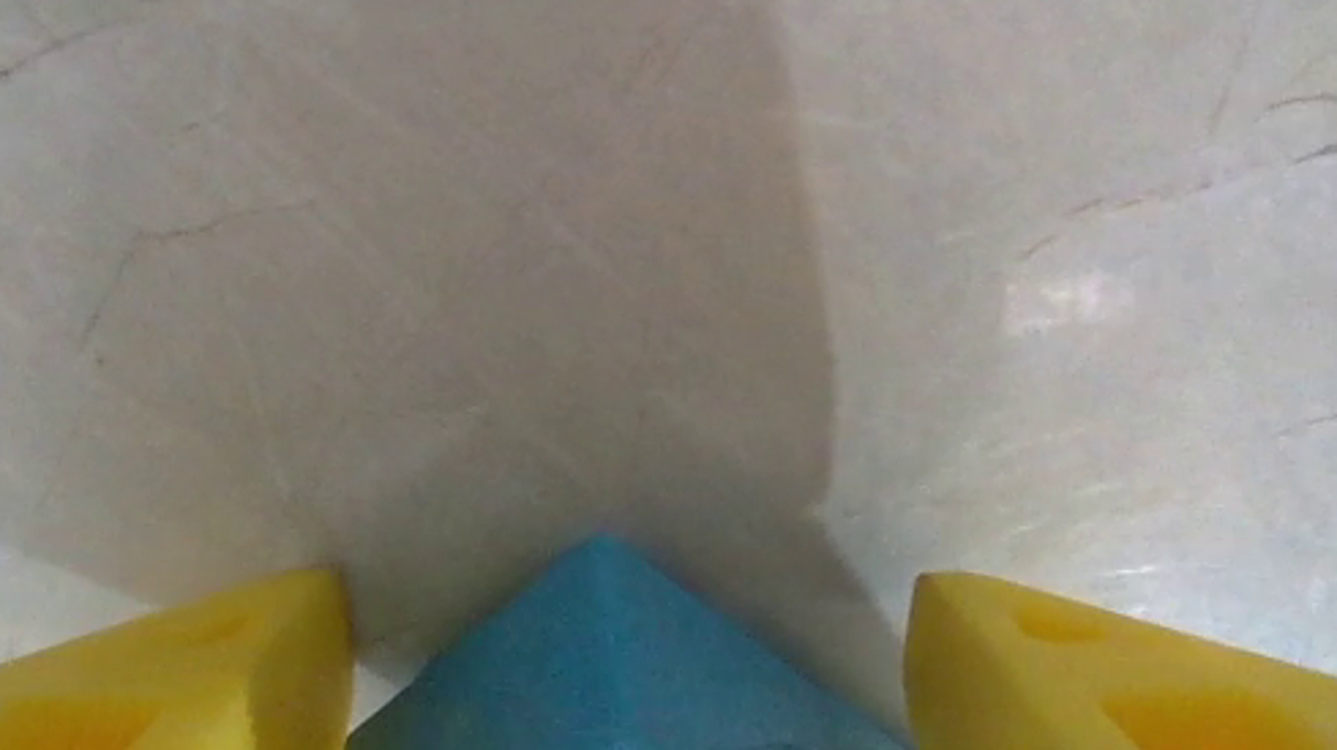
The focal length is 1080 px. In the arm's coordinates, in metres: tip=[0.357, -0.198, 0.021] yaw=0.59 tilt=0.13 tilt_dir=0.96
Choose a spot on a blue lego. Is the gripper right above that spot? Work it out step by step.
Blue lego: pixel (609, 715)
Going straight down, the gripper lands at: (629, 629)
Offset right in the image ≈ -0.003 m
Offset up in the image ≈ 0.009 m (measured in the arm's xy plane; from this camera angle, the point appears below the landing spot)
Image right, in the arm's axes = (cos(yaw), sin(yaw)) = (cos(0.59), sin(0.59)) = (0.831, 0.556)
Image up, in the arm's axes = (-sin(yaw), cos(yaw)) = (-0.556, 0.831)
Move = offset right × image right + offset up × image up = -0.003 × (0.831, 0.556) + 0.009 × (-0.556, 0.831) = (-0.007, 0.006) m
New position = tip + move = (0.357, -0.198) + (-0.007, 0.006) = (0.350, -0.192) m
Distance to move = √((-0.007)² + 0.006²) = 0.009 m
Lined up (within 0.02 m)? 0.009 < 0.02, so yes
